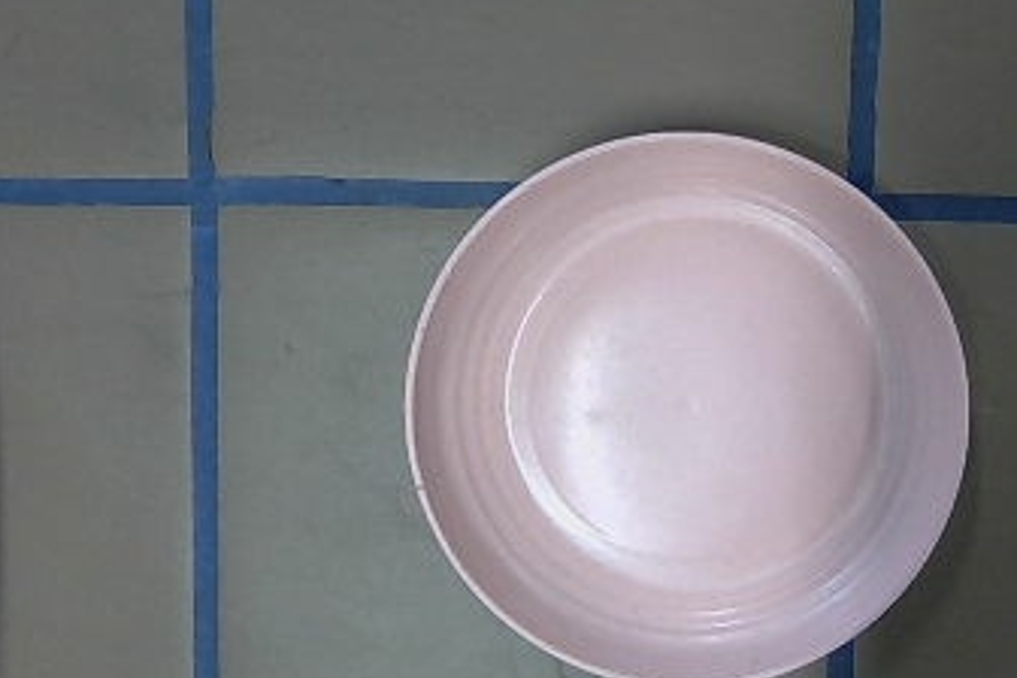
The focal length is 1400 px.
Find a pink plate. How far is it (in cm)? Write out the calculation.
Pixel: (688, 373)
Edges: (410, 411), (967, 411)
Span in the image = 967 - 410 = 557 px
Actual span ≈ 19.9 cm
Depth = focal length · actual span / span in the image = 1400 · 19.9 / 557 = 50.0 cm
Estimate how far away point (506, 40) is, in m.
0.512
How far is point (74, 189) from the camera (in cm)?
52.0
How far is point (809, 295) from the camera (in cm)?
51.6
